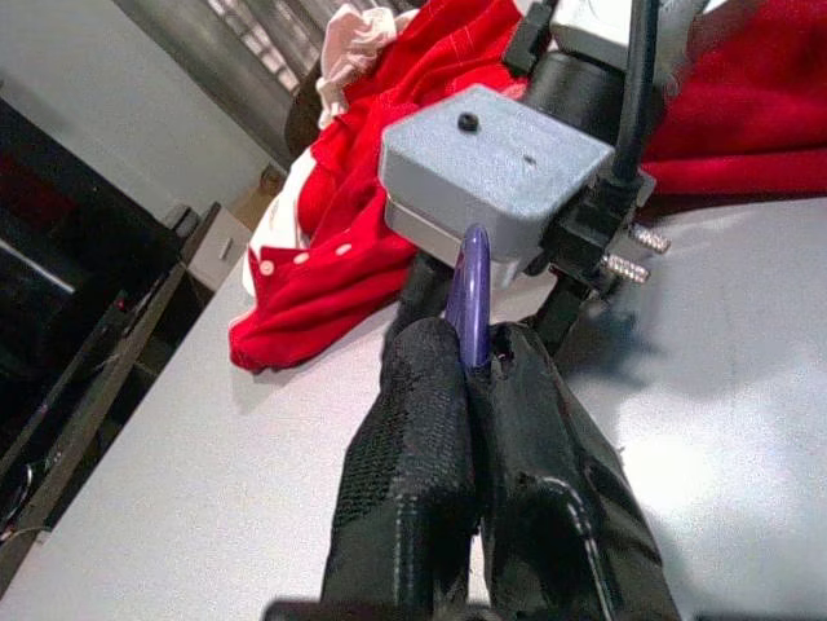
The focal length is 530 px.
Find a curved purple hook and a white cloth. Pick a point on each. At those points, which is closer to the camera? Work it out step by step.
Curved purple hook: pixel (469, 303), depth ≈ 9.7 cm
White cloth: pixel (357, 35), depth ≈ 58.0 cm
Compare the depths: 9.7 < 58.0
Closer: curved purple hook
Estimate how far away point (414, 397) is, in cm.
6.8
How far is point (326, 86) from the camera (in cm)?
64.1
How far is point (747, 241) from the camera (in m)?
0.198
